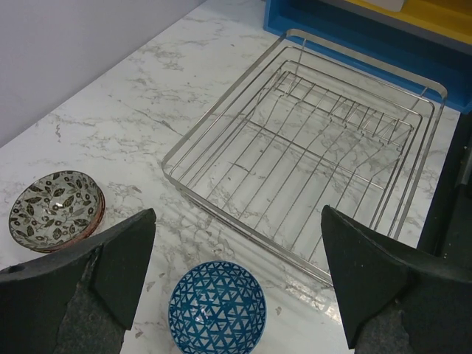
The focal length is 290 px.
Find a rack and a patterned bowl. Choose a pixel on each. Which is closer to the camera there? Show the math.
Rack: at (300, 138), depth ≈ 56.1 cm
Patterned bowl: at (217, 306), depth ≈ 39.2 cm
Compare the depths: 39.2 < 56.1
Closer: patterned bowl
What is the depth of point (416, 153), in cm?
55.2
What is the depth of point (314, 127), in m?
0.575
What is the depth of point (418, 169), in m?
0.517
